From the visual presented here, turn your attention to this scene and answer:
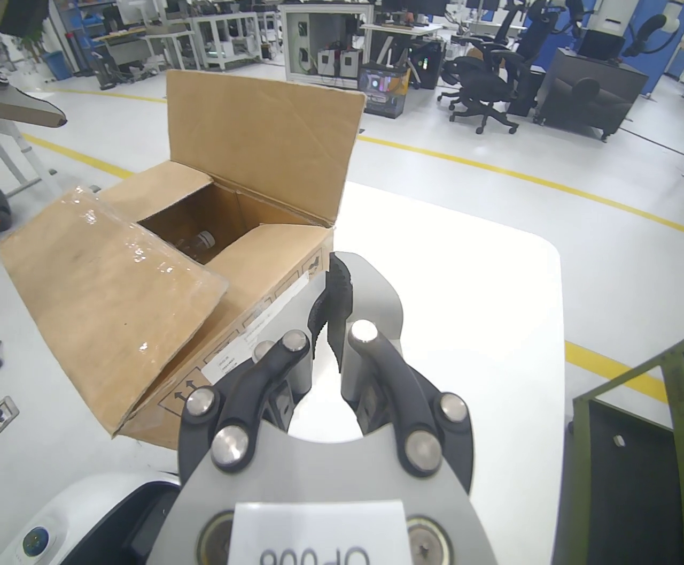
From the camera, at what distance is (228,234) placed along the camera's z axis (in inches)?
16.63

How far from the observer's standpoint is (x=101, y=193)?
1.097 ft

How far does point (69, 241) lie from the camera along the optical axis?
0.260 metres

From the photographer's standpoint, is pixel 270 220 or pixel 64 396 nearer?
pixel 270 220

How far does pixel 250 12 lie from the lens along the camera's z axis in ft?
12.869

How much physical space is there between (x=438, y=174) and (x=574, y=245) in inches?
38.50

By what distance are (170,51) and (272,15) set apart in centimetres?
187.0

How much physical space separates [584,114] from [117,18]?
21.893 ft

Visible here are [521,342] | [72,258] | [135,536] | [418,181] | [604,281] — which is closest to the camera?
[72,258]

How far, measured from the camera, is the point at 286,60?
315.7cm

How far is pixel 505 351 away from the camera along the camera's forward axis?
351 millimetres

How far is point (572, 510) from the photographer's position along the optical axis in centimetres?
59.2

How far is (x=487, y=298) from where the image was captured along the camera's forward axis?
40.8cm

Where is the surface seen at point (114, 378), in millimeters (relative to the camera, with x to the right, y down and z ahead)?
(-146, 70, 164)

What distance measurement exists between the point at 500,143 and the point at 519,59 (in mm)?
704

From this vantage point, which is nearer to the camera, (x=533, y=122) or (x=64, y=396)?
(x=64, y=396)

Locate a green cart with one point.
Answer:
(620, 455)

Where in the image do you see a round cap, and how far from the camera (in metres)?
(207,237), 0.441 metres

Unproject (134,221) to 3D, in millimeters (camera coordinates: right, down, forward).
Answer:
(-218, -56, 274)
